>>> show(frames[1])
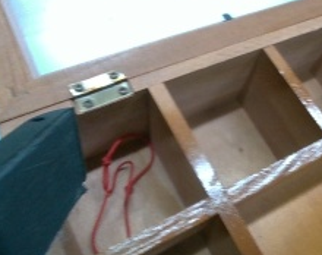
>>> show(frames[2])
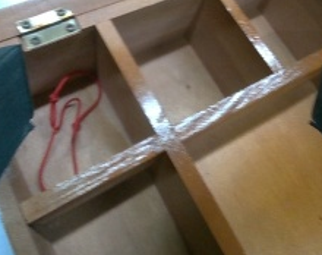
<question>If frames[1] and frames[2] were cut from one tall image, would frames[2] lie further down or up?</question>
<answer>down</answer>
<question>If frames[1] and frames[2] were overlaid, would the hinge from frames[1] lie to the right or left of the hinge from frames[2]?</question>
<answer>right</answer>
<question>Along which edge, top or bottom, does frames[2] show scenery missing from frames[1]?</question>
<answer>bottom</answer>
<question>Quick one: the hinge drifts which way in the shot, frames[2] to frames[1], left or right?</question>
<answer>right</answer>
